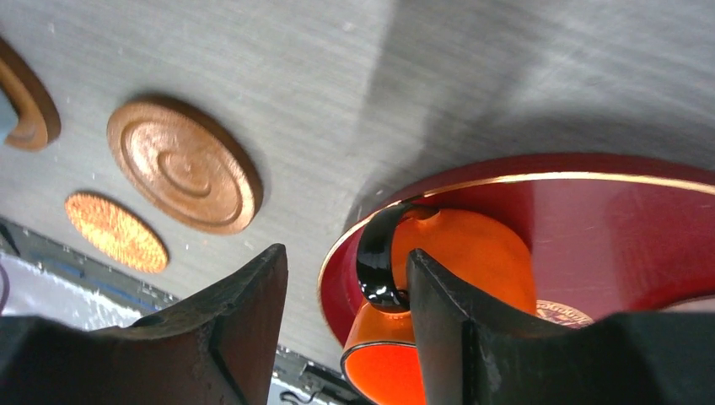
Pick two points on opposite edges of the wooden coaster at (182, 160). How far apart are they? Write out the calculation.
Actual size ≈ 10.4 cm
Edge pixels: (119, 108), (251, 219)
Apparent size = √((251 - 119)² + (219 - 108)²) = 172 px
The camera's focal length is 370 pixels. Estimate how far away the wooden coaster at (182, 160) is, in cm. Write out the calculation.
Distance from the camera = focal length · actual size / apparent size = 370 · 10.4 / 172 = 22.4 cm
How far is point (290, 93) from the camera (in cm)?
18.5
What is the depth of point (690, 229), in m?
0.162
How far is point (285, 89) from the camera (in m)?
0.184
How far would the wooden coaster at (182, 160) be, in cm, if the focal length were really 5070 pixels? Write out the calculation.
Distance from the camera = focal length · actual size / apparent size = 5070 · 10.4 / 172 = 306.6 cm
